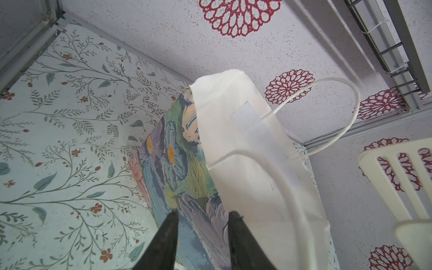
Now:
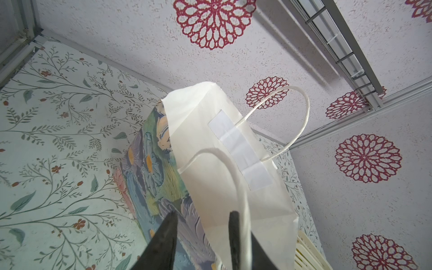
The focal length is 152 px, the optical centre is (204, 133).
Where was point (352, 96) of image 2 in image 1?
[386, 94]
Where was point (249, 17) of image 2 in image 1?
[279, 1]
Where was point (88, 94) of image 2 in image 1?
[106, 79]
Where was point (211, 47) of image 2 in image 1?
[233, 35]
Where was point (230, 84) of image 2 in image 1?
[250, 76]
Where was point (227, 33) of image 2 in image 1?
[253, 19]
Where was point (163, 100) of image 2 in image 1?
[191, 86]
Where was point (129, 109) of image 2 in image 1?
[146, 97]
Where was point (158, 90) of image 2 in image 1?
[175, 79]
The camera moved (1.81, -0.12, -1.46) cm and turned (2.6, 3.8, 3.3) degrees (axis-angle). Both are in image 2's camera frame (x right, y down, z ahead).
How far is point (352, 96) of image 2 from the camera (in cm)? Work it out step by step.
Same point in image 1: (386, 94)
Lens distortion: small
With the camera's turn undone = (386, 94) rotated by (-2.6, -3.8, -3.3) degrees = (359, 95)
Shift in x = 359 − 352 = 7 px, too small to triangulate
Depth ≈ 64.3 cm
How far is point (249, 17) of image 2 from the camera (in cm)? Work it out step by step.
Same point in image 1: (279, 1)
Lens distortion: small, but non-square pixels can throw off triangulation
Depth ≈ 40.2 cm
